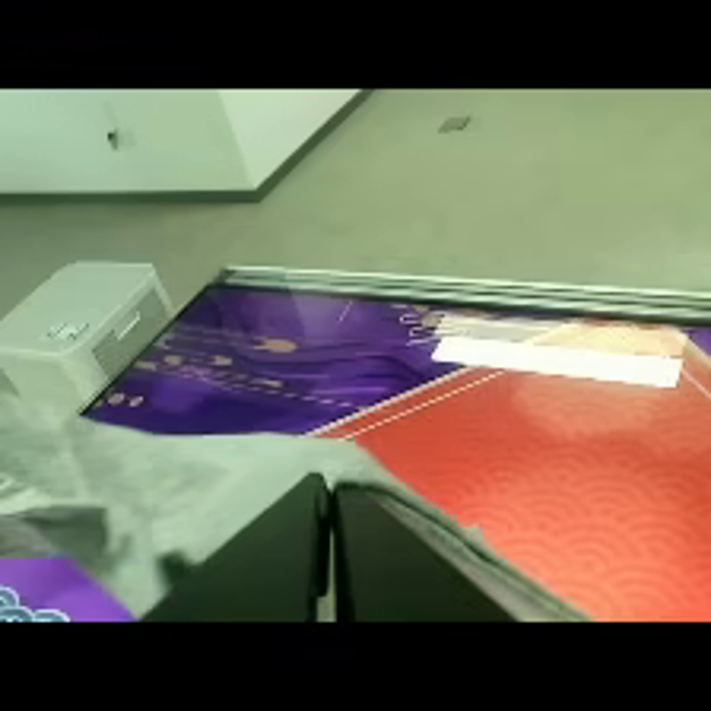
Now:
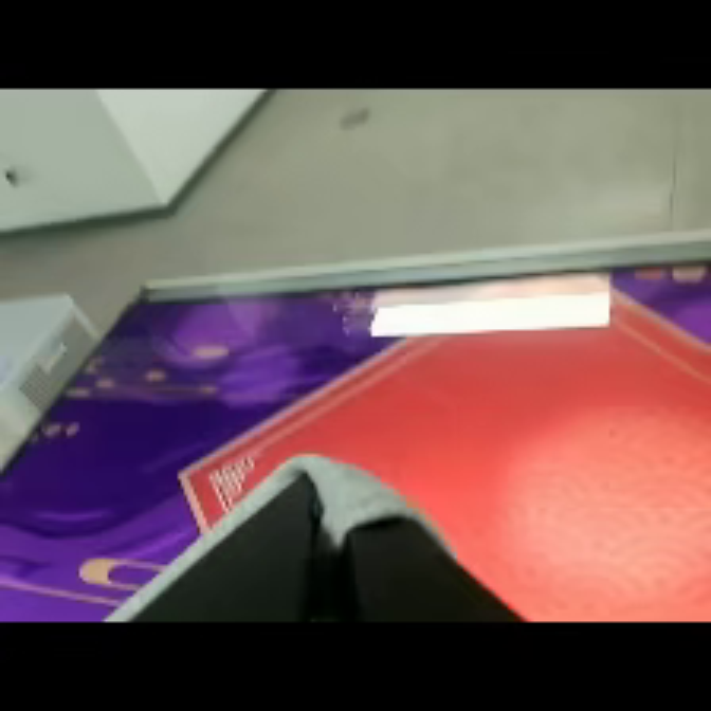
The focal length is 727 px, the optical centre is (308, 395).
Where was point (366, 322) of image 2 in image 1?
[432, 340]
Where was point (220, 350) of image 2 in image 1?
[289, 345]
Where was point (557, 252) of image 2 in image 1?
[640, 295]
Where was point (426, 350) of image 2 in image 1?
[491, 376]
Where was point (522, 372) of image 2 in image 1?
[584, 413]
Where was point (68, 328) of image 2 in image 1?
[145, 298]
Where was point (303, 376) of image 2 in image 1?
[363, 385]
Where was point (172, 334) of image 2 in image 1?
[245, 321]
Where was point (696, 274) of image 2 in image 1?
out of view
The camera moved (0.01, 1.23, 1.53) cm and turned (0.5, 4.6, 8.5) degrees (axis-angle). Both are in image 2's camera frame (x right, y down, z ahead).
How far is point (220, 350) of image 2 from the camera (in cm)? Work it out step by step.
Match in image 1: (289, 345)
Lens distortion: small
With the camera's turn undone = (289, 345) rotated by (-0.5, -4.6, -8.5) degrees = (224, 359)
Disparity in y = 359 − 350 = 9 px, too small to triangulate
Depth by eye ≈ 120.9 cm
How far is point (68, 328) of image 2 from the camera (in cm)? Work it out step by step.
Match in image 1: (145, 298)
Lens distortion: small
With the camera's turn undone = (145, 298) rotated by (-0.5, -4.6, -8.5) degrees = (70, 332)
Disparity in y = 332 − 328 = 4 px, too small to triangulate
Depth by eye ≈ 147.8 cm
